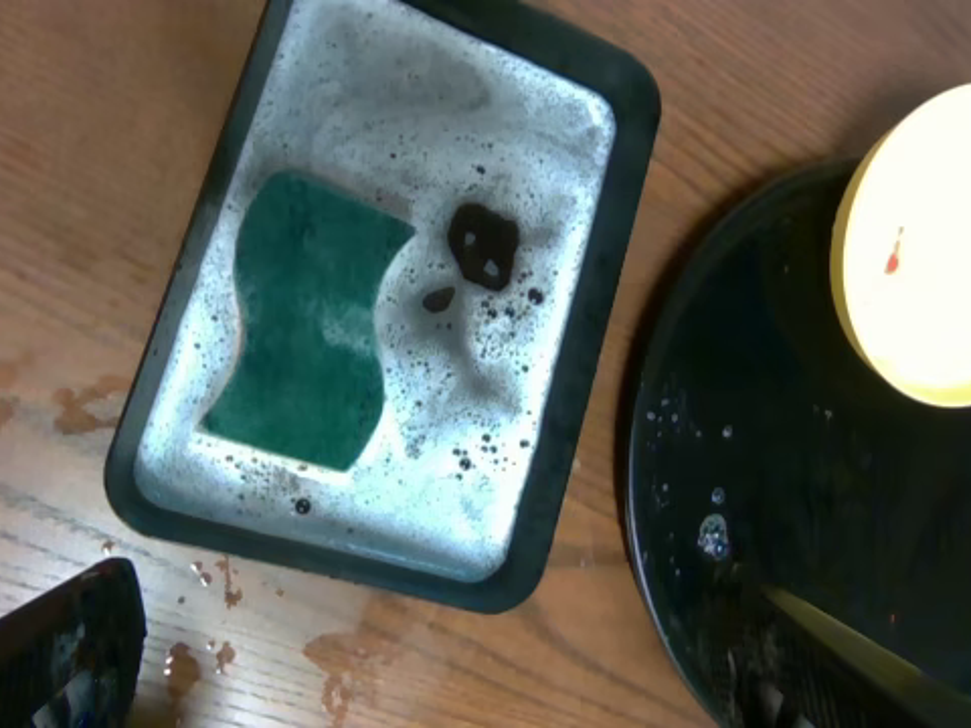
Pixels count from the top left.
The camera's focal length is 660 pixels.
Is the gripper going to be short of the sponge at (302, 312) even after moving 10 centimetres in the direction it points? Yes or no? Yes.
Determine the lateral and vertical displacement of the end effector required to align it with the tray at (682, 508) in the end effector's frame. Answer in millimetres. Right: 138 millimetres; down: 150 millimetres.
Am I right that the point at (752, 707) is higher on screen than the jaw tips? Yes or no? No.
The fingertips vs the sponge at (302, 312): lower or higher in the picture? Lower.
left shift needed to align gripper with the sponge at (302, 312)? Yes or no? Yes.
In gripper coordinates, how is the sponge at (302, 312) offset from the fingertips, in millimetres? Left: 50 millimetres; down: 29 millimetres; forward: 185 millimetres.
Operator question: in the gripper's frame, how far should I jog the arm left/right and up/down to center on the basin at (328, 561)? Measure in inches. Left: 1.6 inches; down: 5.2 inches.
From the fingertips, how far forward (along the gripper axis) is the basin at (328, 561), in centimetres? 15.0 centimetres.
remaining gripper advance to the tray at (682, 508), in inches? 8.3 inches.
